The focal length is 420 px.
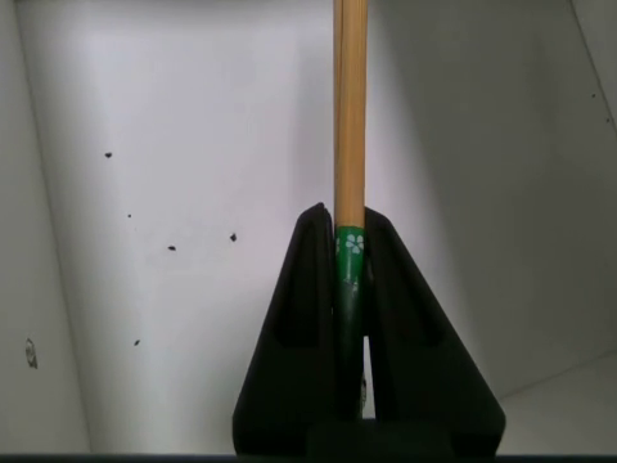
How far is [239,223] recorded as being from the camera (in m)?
0.23

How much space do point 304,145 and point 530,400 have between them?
199mm

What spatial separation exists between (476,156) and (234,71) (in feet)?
0.54

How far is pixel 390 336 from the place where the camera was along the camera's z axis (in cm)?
7.9

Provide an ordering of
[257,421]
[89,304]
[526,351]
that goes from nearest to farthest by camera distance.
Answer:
[257,421], [89,304], [526,351]

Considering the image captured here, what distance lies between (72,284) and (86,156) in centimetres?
6.9

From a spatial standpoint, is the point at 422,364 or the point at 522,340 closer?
the point at 422,364

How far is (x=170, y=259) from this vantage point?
0.22m

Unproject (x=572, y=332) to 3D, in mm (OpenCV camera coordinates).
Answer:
(171, 65, 266)

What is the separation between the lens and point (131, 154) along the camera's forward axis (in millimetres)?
227

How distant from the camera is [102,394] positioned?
208 millimetres

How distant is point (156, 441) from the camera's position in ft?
0.68

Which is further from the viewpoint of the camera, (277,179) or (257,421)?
(277,179)

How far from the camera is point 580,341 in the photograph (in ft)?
0.87

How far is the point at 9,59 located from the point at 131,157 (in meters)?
0.07

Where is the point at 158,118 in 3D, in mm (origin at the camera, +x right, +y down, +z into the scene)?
(-84, -62, 232)

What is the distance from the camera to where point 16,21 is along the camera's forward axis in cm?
22.3
